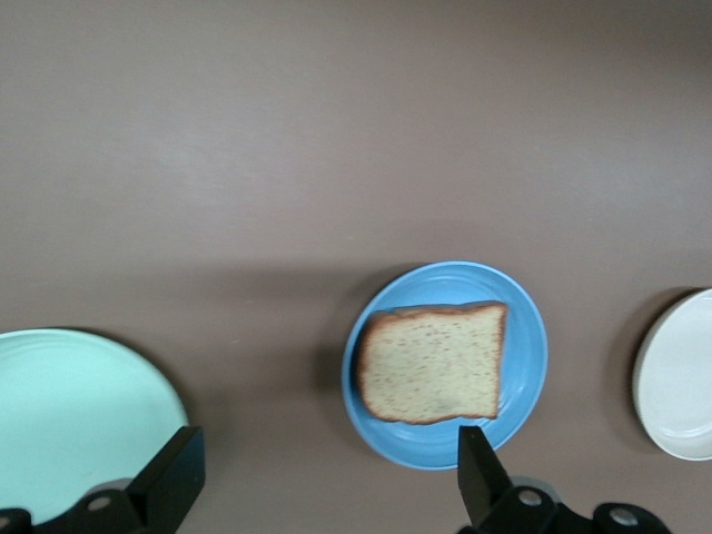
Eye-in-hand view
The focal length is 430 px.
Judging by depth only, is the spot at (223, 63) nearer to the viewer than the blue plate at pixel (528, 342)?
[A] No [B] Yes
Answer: B
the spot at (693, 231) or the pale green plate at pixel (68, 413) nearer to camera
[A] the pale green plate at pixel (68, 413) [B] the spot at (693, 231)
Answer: A
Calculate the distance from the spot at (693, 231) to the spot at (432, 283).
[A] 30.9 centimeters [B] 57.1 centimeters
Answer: A
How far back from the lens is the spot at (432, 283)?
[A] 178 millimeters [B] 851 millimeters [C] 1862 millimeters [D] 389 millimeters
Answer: D
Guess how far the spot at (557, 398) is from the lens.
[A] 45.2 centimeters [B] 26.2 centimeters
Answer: A
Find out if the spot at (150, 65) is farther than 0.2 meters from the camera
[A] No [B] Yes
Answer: B
